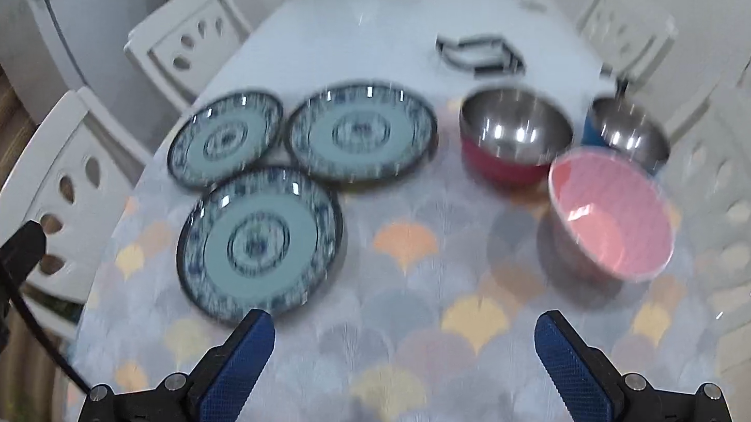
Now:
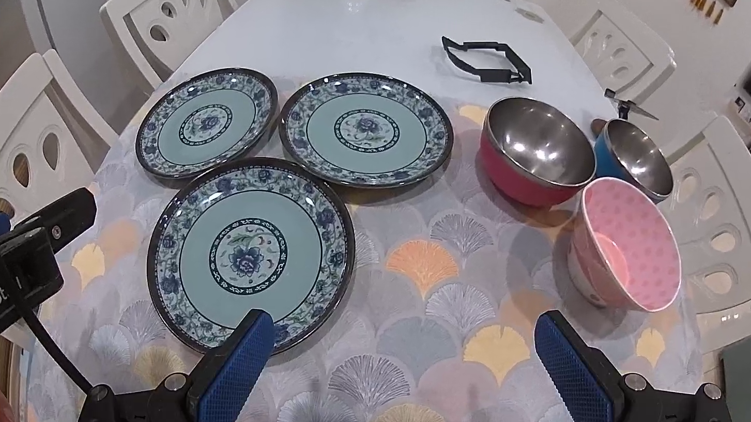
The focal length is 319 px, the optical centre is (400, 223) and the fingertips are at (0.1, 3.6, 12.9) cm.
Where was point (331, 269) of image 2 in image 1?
[324, 252]
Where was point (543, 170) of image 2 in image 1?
[524, 152]
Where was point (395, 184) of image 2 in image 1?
[382, 176]
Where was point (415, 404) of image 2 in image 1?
[392, 369]
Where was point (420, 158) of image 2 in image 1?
[407, 152]
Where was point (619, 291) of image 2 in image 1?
[592, 261]
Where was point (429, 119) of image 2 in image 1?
[418, 117]
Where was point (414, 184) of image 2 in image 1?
[400, 175]
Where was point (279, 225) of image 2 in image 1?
[283, 218]
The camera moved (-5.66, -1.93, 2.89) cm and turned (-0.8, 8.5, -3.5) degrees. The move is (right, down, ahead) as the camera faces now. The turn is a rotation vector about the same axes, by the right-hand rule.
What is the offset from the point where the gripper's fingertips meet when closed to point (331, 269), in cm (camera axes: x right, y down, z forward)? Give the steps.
Same point in image 1: (324, 252)
Lens distortion: small
Without the rotation = (324, 252) rotated by (0.8, -8.5, 3.5) degrees = (270, 242)
Disparity in x = 270 − 331 = -61 px
Pixels from centre = 270 − 400 = -130 px
Depth = (focal length × move right − pixels from centre × move ahead) ÷ disparity = (319 × (-5.66) − (-130) × 2.89) ÷ (-61) = (-1805.54 − (-375.7)) ÷ (-61) = -1429.84 ÷ (-61) = 23.4 cm
Right of the camera = (x − centre x) × depth ÷ focal length = (331 − 400) × 23.4 ÷ 319 = -5.1 cm
Down from the camera = (y − centre y) × depth ÷ focal length = (269 − 223) × 23.4 ÷ 319 = 3.4 cm
From the fingertips = (right, down, depth) − fingertips = (-5.1, 3.4, 23.4) − (0.1, 3.6, 12.9) = (-5.2, -0.2, 10.5) cm
Would the fingertips close on that exact spot? no
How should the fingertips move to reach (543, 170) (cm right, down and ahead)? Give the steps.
Same point in image 1: (524, 152)
Lens distortion: small
Without the rotation = (524, 152) rotated by (0.8, -8.5, 3.5) degrees = (476, 157)
Disparity in x = 476 − 543 = -67 px
Pixels from centre = 476 − 400 = 76 px
Depth = (focal length × move right − pixels from centre × move ahead) ÷ disparity = (319 × (-5.66) − 76 × 2.89) ÷ (-67) = (-1805.54 − 219.64) ÷ (-67) = -2025.18 ÷ (-67) = 30.2 cm
Right of the camera ≈ 14.8 cm
Down from the camera ≈ -5.5 cm
From the fingertips = (right, down, depth) − fingertips = (14.8, -5.5, 30.2) − (0.1, 3.6, 12.9) = (14.7, -9.1, 17.3) cm
Would the fingertips close on that exact spot? no
